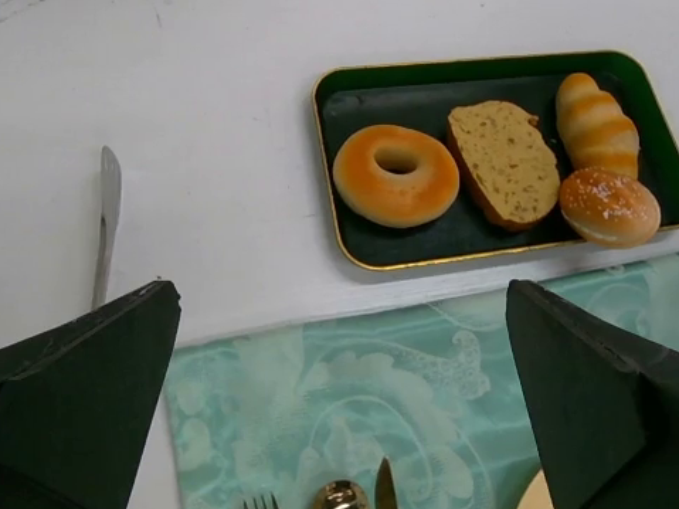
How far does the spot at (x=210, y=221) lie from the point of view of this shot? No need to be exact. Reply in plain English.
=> I'd estimate 433 millimeters.
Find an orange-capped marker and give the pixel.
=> I can't tell, because I don't see any orange-capped marker.
